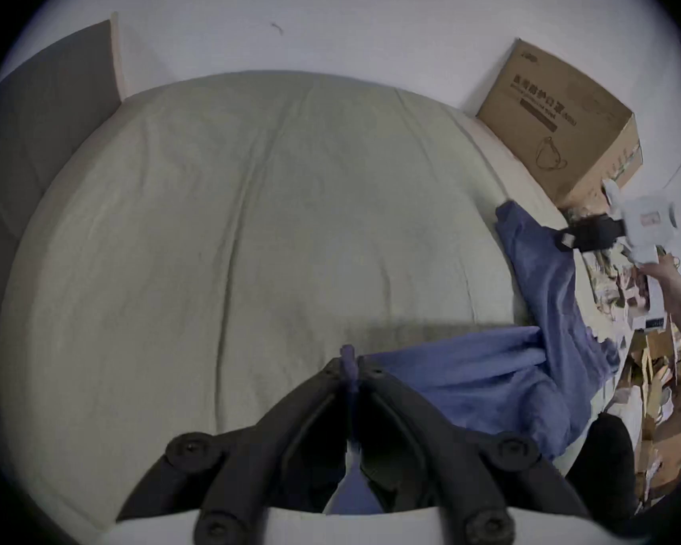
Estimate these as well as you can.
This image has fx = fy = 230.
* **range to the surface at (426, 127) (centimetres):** 47.9
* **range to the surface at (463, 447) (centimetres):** 4.4
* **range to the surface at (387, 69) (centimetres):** 60.0
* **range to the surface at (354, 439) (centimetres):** 8.7
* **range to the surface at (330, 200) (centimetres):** 26.8
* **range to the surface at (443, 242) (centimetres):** 27.6
